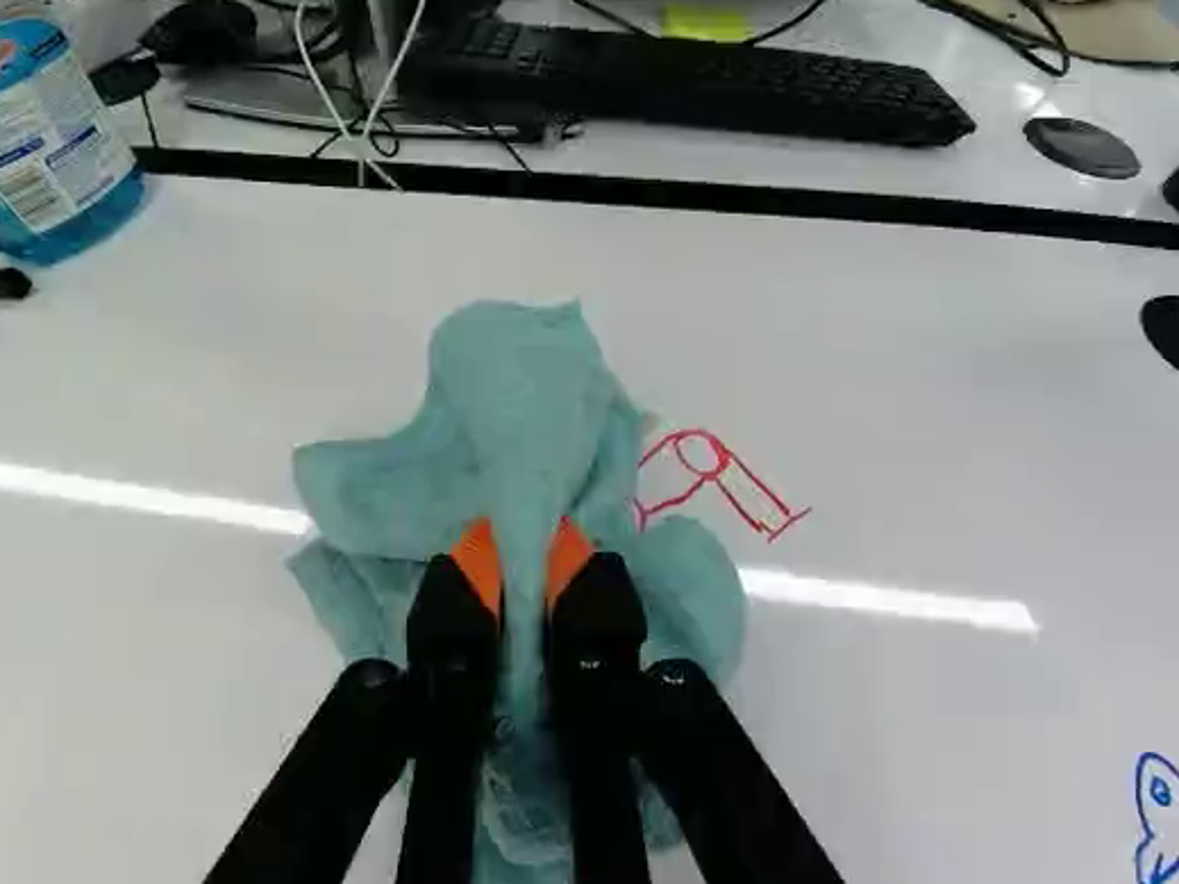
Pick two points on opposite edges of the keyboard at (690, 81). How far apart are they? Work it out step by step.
True size ≈ 43.2 cm
Endpoints: (408, 62), (954, 100)
Size in pixels = √((954 - 408)² + (100 - 62)²) = 547 px
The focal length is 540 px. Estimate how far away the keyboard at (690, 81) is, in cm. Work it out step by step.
Depth = focal length · true size / size in pixels = 540 · 43.2 / 547 = 42.6 cm
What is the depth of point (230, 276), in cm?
34.4
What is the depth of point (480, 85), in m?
0.420
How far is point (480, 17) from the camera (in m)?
0.515
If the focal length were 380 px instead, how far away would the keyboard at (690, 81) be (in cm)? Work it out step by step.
Depth = focal length · true size / size in pixels = 380 · 43.2 / 547 = 30.0 cm
